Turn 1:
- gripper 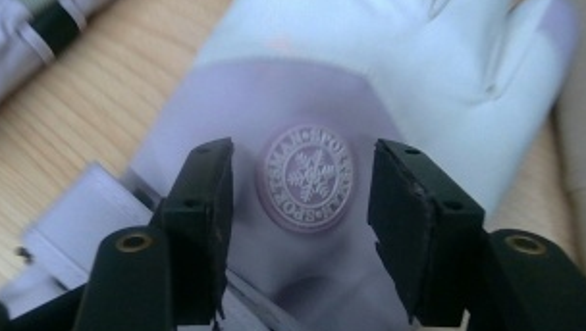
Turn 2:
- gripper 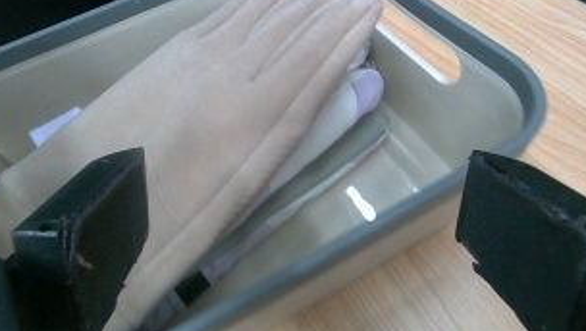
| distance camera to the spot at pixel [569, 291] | 6.9 cm. |
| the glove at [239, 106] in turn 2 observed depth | 18.7 cm. |
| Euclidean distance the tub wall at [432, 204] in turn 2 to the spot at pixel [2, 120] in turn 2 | 24.2 cm. |
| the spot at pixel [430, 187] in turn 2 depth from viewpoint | 16.0 cm. |
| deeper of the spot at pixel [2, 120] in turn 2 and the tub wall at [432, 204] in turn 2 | The spot at pixel [2, 120] in turn 2. |
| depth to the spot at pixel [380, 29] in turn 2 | 25.7 cm. |
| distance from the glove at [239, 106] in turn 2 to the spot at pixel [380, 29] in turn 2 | 11.8 cm. |
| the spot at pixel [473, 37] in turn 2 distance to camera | 20.0 cm. |
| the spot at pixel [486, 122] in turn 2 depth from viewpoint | 21.4 cm. |
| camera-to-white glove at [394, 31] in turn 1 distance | 11.5 cm. |
